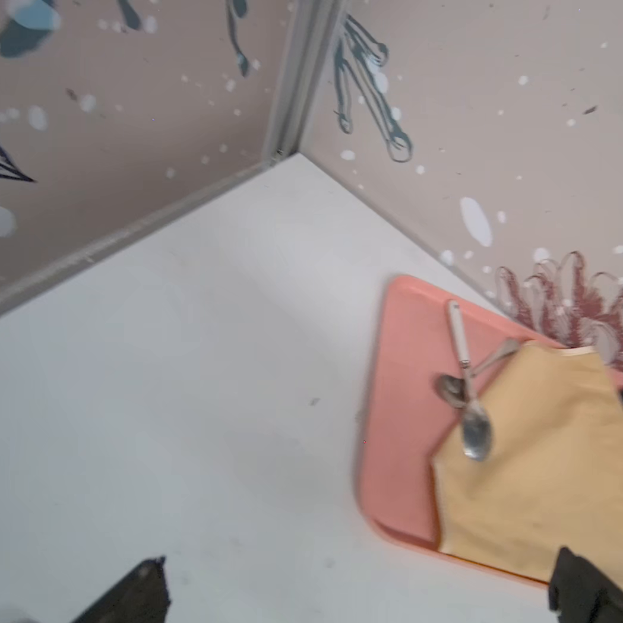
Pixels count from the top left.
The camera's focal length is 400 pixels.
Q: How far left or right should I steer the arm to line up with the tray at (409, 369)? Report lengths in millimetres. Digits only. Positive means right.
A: 43
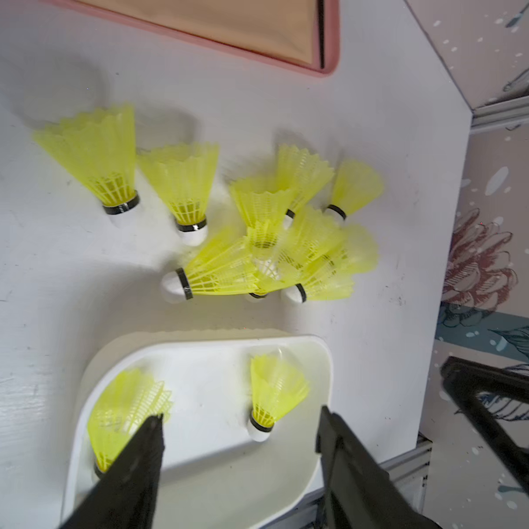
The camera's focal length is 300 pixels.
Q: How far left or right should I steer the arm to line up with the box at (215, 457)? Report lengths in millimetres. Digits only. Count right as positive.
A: -31
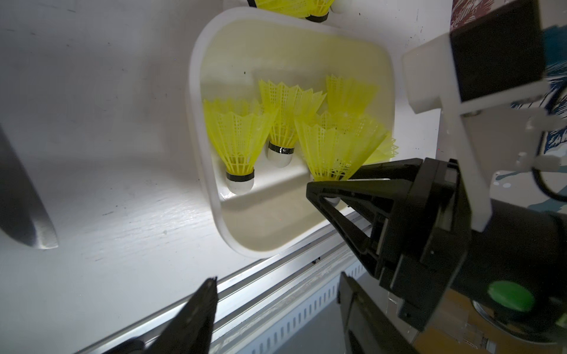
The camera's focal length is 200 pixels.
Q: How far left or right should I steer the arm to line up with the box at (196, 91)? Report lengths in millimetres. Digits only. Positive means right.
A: -46
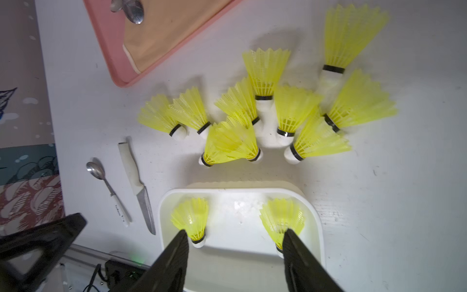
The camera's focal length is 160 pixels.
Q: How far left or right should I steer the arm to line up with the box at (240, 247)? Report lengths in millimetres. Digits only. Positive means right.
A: 13
